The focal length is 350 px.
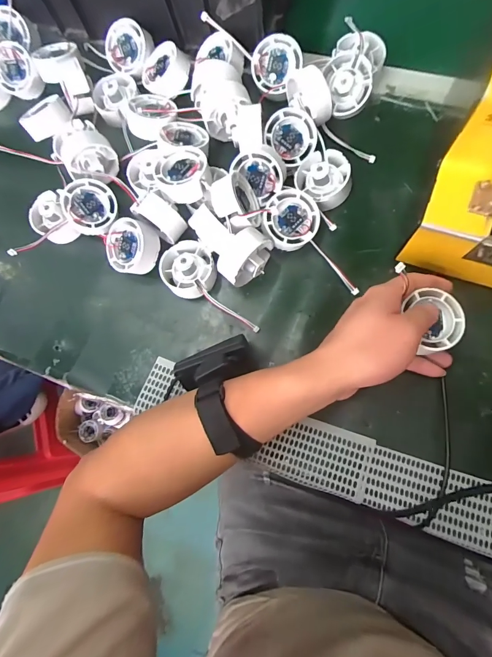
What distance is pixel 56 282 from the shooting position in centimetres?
46.3

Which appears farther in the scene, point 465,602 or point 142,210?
point 465,602

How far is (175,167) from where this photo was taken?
0.345 meters

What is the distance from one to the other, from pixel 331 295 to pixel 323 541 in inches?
13.48

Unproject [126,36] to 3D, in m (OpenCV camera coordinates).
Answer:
(-0.138, -0.337, 0.400)

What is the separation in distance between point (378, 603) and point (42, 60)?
0.741 meters

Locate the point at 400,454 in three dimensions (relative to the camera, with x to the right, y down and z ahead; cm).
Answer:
(13.7, 11.1, 30.8)

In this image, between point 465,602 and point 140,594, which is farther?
point 465,602

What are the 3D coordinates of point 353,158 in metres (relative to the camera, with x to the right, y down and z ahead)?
(0.113, -0.179, 0.364)

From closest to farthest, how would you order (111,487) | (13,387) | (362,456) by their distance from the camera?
(111,487)
(362,456)
(13,387)

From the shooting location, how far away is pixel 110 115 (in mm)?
417

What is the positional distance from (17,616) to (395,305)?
1.052 feet

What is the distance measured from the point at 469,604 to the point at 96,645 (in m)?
0.436

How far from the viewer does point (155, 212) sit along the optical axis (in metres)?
0.339

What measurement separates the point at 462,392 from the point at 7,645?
14.74 inches

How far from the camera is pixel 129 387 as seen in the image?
357mm

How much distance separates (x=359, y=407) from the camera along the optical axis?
1.091ft

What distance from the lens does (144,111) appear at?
37.5 cm

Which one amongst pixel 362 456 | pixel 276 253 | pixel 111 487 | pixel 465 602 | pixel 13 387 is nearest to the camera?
pixel 111 487

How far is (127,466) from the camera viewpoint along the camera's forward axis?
28.8 cm

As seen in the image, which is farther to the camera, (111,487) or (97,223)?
(97,223)

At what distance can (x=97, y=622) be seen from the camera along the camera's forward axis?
0.694 feet

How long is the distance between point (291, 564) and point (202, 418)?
12.57 inches
